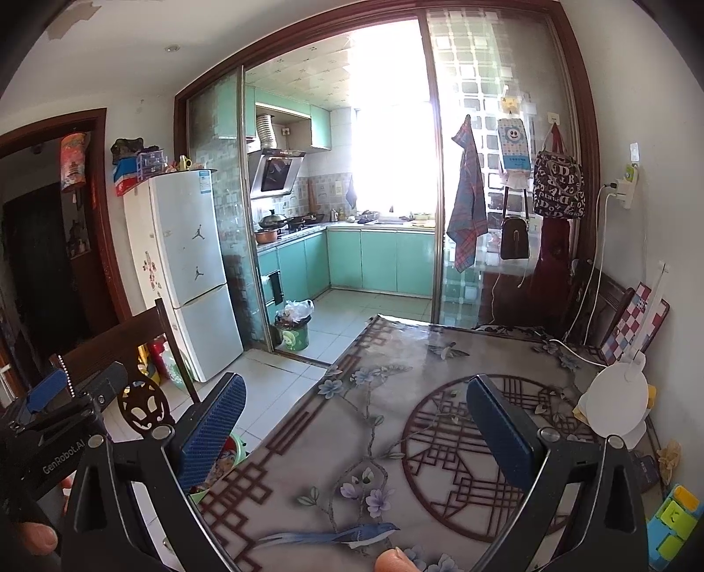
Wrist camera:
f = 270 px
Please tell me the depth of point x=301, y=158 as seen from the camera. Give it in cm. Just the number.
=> 285.1
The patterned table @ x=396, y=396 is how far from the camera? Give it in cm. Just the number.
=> 58.0
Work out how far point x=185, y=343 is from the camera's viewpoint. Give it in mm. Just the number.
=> 1596
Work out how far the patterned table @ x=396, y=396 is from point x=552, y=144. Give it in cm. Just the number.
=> 124.0
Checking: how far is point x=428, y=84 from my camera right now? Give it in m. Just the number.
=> 0.969
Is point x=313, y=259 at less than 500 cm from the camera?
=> Yes
